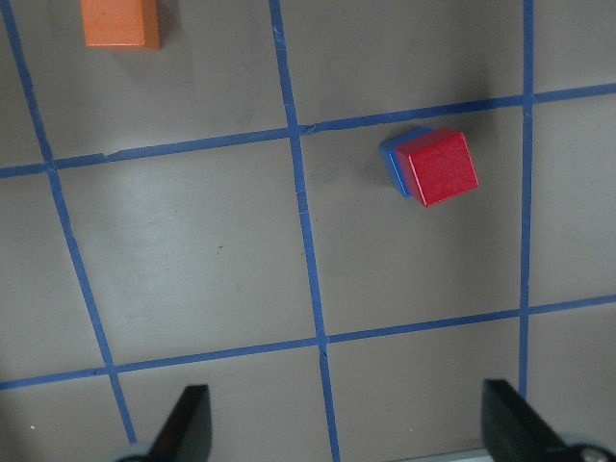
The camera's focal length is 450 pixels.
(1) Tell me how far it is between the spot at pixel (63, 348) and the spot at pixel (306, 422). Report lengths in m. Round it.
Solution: Somewhere around 0.30 m.
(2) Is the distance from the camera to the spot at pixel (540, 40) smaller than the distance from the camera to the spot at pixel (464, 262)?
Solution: yep
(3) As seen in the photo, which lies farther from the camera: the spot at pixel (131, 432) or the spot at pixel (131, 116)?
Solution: The spot at pixel (131, 432) is further away.
